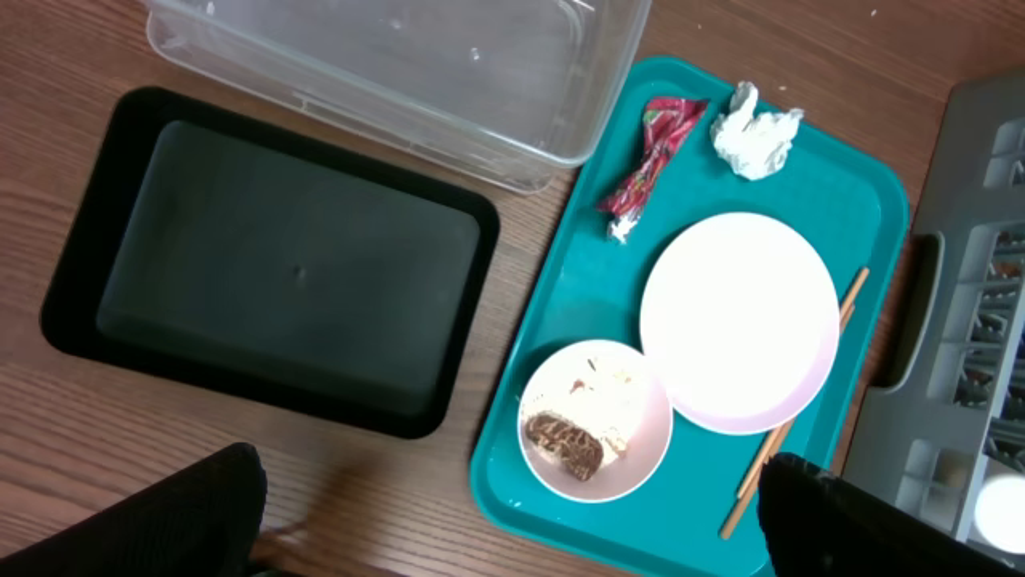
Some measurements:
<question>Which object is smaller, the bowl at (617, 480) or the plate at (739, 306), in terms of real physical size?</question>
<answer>the bowl</answer>
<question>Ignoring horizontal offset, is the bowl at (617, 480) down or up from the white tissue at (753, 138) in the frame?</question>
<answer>down</answer>
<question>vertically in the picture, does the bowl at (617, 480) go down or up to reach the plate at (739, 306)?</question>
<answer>up</answer>
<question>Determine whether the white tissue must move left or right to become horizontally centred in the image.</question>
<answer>left</answer>
